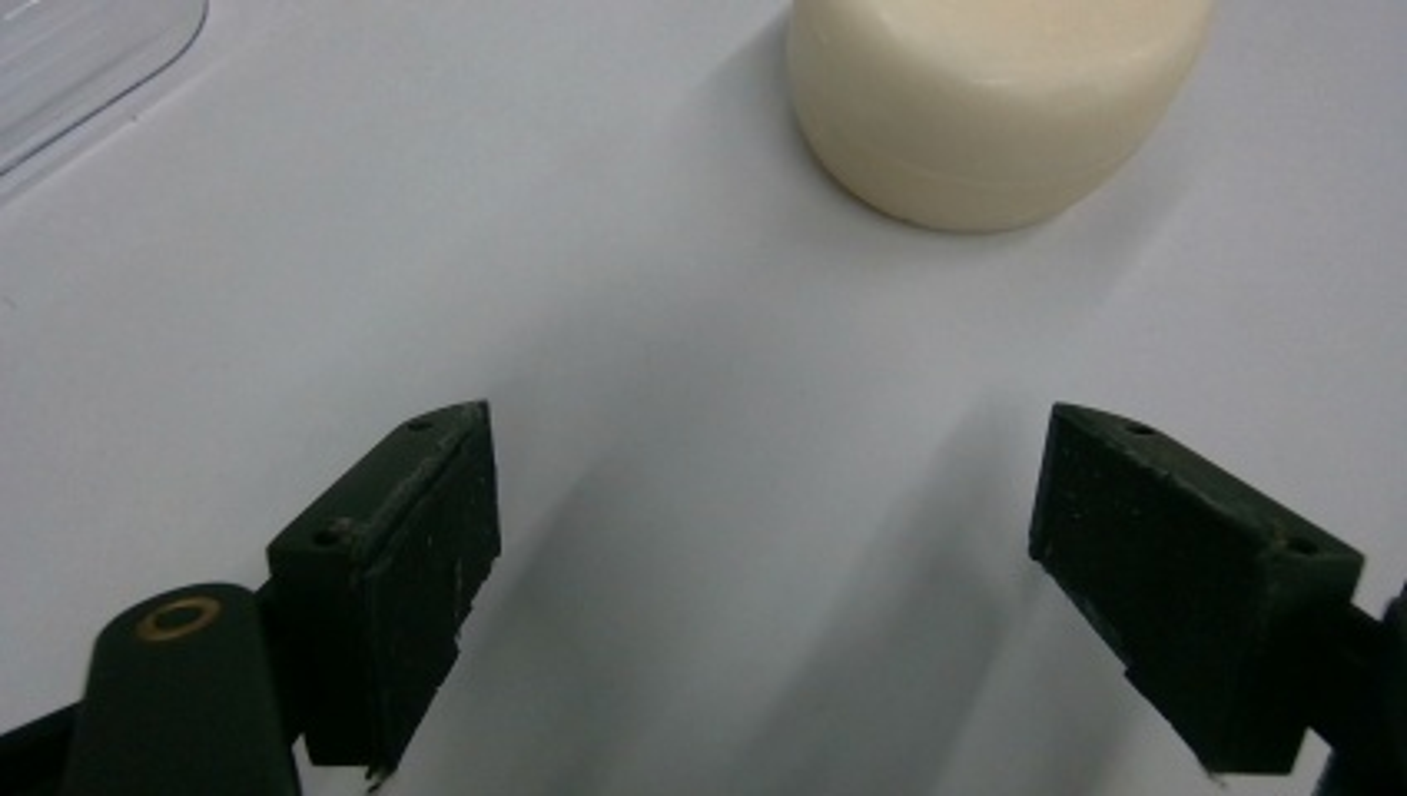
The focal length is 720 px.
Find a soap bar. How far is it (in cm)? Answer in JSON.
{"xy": [1000, 101], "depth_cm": 10.5}
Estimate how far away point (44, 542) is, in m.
0.123
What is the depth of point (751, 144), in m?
0.149
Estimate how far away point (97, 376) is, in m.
0.134
